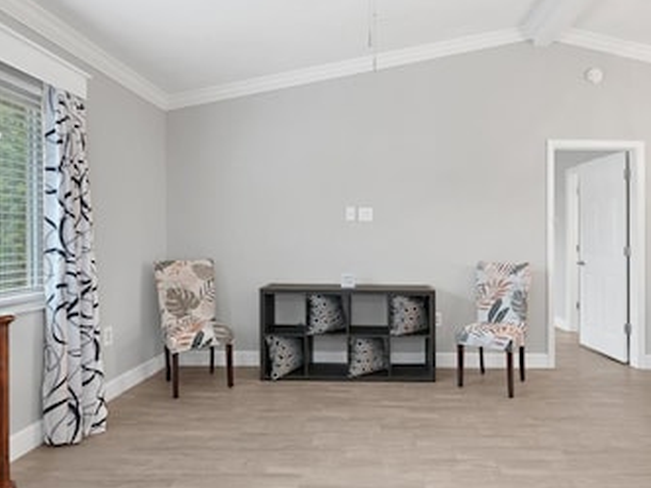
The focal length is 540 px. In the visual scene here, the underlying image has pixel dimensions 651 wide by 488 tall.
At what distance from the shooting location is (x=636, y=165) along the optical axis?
4.55 m

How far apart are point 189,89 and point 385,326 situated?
269 cm

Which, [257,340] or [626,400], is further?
[257,340]

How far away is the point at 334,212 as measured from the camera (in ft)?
15.8

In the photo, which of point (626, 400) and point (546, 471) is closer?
point (546, 471)

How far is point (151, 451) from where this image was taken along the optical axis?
3.02m

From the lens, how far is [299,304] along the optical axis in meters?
4.85

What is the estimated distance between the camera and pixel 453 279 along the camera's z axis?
4.68 m

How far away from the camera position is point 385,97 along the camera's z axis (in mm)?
4754

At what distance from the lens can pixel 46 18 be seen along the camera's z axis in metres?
3.16

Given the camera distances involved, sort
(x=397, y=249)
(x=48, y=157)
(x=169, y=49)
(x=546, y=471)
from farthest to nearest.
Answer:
1. (x=397, y=249)
2. (x=169, y=49)
3. (x=48, y=157)
4. (x=546, y=471)

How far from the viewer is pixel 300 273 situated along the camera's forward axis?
4834 mm

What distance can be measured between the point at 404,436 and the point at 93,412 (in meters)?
1.83

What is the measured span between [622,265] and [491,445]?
271 centimetres

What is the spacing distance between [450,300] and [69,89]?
3.27m

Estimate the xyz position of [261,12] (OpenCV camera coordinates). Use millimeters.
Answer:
(-399, -1510, 3535)

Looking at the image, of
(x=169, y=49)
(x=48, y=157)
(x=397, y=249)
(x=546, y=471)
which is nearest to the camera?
(x=546, y=471)

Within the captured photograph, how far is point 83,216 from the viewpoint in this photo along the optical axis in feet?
10.9

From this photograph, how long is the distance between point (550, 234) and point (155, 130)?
11.6ft

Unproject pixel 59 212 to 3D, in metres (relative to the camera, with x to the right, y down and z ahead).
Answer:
(-1.48, -0.18, 3.17)

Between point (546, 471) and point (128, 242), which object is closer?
point (546, 471)

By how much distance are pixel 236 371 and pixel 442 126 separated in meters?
2.80

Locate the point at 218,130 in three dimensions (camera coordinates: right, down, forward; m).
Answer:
(-0.94, -1.03, 4.93)
